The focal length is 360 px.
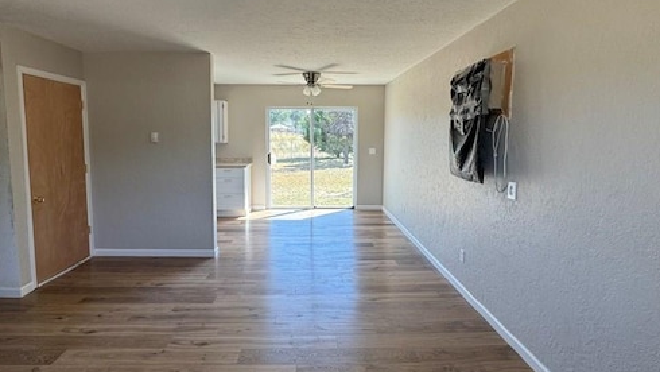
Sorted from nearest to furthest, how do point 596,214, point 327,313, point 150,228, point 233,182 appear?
point 596,214 → point 327,313 → point 150,228 → point 233,182

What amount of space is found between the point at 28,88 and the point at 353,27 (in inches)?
117

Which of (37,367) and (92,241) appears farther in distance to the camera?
(92,241)

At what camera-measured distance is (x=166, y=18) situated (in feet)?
8.87

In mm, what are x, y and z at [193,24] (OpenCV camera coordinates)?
(-1130, -1329, 2875)

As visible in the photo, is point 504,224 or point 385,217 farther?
point 385,217

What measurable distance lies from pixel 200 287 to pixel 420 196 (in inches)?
109

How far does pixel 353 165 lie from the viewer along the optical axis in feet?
23.2

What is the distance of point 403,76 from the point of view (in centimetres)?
539

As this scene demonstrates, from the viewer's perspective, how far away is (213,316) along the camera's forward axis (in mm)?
2960

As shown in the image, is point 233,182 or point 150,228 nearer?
point 150,228

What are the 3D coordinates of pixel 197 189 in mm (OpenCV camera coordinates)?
(-1540, 31, 4140)

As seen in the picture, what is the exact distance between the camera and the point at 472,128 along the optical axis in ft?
8.78

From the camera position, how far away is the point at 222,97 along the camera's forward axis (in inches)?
262

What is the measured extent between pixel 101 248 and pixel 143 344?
225 cm

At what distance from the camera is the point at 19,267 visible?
3186 millimetres

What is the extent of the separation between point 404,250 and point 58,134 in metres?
4.11

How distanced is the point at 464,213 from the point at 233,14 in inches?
99.9

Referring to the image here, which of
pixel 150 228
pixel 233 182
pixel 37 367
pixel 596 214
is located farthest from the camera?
pixel 233 182

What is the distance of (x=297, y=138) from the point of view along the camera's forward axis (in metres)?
6.91

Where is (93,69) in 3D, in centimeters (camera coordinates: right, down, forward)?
(-267, -132, 391)

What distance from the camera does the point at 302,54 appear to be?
396 cm

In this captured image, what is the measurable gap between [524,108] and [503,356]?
1622 mm
